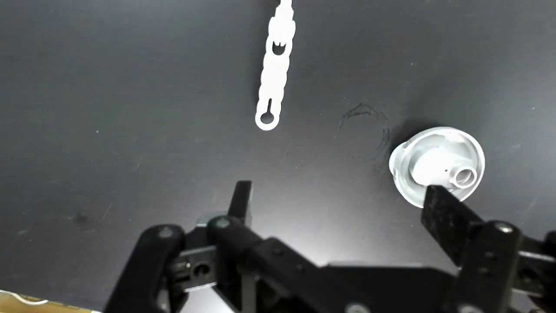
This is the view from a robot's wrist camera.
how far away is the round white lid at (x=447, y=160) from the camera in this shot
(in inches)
12.7 in
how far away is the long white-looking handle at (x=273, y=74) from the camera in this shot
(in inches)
11.1 in
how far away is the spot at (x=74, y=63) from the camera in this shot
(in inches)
10.6 in
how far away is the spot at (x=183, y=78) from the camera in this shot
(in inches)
11.1 in
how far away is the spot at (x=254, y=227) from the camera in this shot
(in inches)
13.6 in
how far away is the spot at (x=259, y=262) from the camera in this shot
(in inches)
3.5 in
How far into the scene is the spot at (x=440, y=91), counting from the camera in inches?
12.3 in
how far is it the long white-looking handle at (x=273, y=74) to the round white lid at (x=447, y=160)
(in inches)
7.7 in
